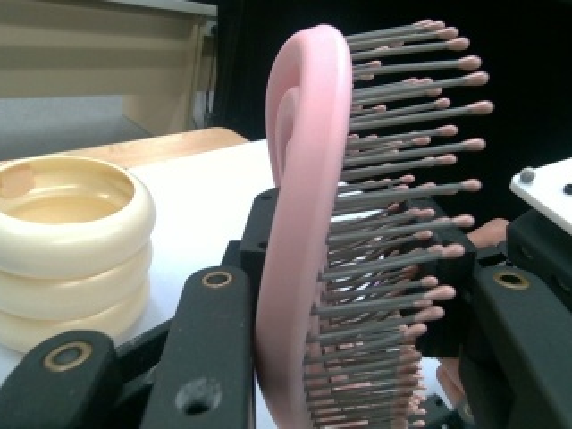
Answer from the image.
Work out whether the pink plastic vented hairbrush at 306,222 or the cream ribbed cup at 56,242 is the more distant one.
The cream ribbed cup.
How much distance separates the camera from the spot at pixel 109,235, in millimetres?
221 millimetres.
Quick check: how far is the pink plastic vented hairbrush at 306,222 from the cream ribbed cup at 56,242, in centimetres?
18.6 centimetres.
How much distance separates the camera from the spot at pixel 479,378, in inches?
3.0 inches.
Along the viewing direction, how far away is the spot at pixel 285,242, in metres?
0.067 metres.
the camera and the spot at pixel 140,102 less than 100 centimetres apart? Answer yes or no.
No.
